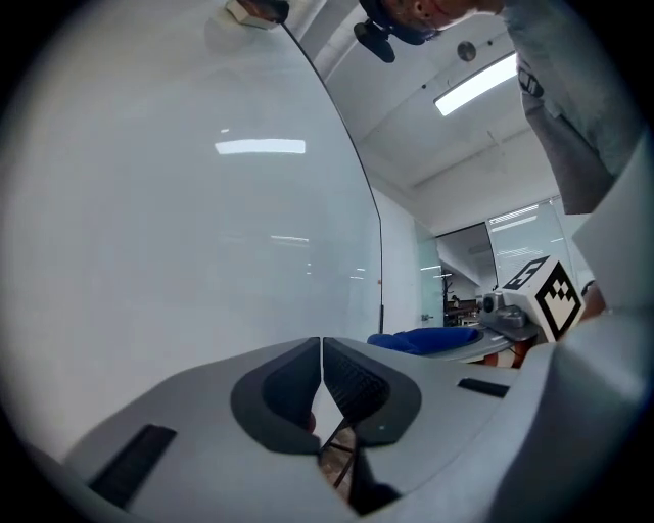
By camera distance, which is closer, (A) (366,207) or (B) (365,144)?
(A) (366,207)

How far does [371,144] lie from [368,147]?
71 millimetres

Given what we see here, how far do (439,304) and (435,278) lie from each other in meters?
0.452

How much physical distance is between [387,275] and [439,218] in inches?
76.87

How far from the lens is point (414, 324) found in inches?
67.40

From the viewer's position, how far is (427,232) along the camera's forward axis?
239.7 cm

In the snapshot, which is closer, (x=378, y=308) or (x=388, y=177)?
(x=378, y=308)

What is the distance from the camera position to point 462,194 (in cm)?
212.4

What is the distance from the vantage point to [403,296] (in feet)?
5.499

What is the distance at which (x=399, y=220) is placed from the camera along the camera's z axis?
1.960 meters

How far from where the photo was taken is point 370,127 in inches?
63.53

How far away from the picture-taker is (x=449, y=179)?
228.6cm

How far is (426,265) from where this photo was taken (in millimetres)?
2146

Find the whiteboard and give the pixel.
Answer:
(203,184)

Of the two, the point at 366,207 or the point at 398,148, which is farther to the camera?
the point at 398,148

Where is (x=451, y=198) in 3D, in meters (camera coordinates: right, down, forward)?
(2.294, -1.185, 2.286)

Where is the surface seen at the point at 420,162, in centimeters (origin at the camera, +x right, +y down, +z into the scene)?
(165.4, -177.2, 221.3)

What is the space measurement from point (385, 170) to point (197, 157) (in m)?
2.910
